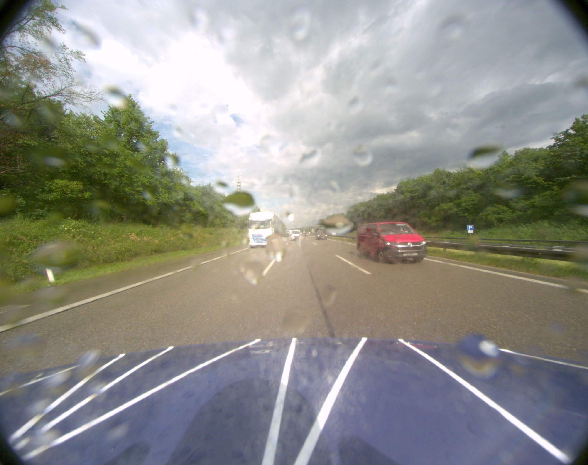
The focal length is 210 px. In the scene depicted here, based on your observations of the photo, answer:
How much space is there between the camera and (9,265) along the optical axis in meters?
8.49

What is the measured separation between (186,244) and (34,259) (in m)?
11.7

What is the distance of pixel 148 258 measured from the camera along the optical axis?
50.1ft

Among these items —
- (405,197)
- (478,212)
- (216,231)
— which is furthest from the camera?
(405,197)

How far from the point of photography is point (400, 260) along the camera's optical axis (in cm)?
1049

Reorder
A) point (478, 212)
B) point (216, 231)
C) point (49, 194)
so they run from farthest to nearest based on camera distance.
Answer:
1. point (478, 212)
2. point (216, 231)
3. point (49, 194)

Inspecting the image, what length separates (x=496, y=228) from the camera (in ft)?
116

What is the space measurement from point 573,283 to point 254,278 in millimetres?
9307

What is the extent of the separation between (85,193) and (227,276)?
17292mm

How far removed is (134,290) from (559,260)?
12.9m

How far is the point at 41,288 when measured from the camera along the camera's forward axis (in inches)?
269

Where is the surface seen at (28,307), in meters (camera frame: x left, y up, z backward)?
(6.81, -1.84, -5.27)

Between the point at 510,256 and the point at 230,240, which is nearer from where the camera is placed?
the point at 510,256

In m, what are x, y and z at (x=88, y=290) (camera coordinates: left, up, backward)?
(6.73, -1.79, -6.72)

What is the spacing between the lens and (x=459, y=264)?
920 cm

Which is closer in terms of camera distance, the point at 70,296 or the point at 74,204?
the point at 70,296

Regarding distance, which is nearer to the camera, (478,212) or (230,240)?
(230,240)

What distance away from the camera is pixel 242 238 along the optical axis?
4455cm

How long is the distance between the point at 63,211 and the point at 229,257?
40.8 feet

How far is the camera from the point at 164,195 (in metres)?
21.7

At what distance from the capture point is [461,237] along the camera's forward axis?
3527 centimetres

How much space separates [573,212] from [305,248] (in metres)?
34.7

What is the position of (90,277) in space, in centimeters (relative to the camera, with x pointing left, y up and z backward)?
(872, -182, -881)
